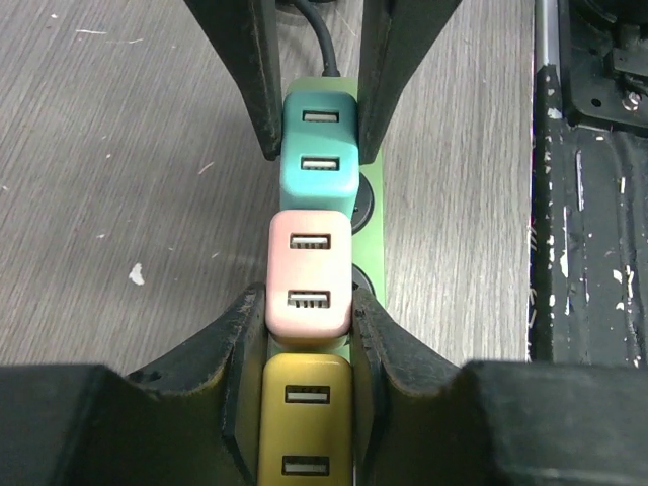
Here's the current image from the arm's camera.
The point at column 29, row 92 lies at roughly 23.1 centimeters from the camera.
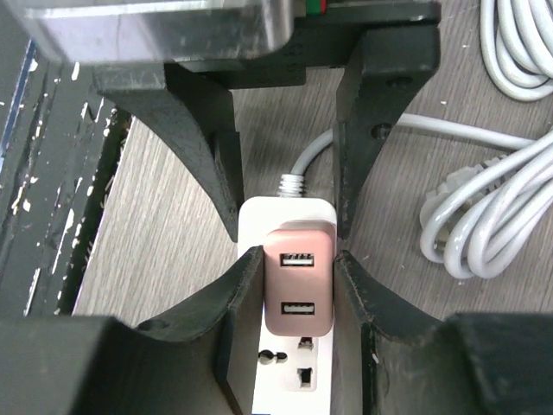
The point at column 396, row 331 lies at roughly 6.7 centimeters from the camera.
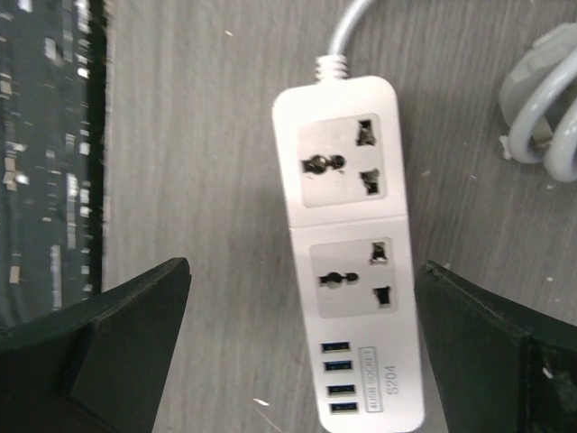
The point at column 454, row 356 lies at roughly 10.7 centimeters from the camera.
